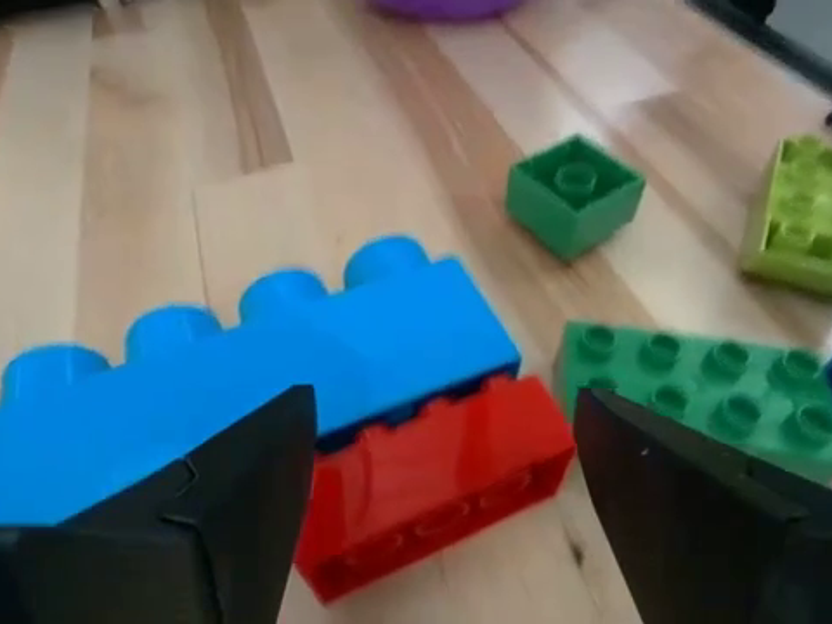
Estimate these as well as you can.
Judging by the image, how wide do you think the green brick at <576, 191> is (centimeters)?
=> Around 3.7 centimetres.
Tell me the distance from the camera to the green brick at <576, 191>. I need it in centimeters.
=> Around 18.4 centimetres.
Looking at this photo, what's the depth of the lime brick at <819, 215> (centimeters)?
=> Around 17.3 centimetres.
